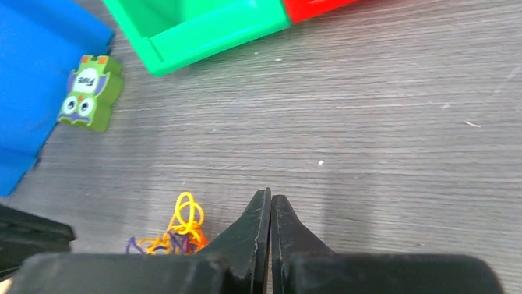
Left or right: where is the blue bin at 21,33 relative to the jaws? left
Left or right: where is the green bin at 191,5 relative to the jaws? left
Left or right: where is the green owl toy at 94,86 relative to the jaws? left
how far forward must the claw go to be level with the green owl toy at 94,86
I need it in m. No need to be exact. 0.17
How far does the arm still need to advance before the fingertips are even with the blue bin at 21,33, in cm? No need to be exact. 18
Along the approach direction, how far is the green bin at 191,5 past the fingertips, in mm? 228
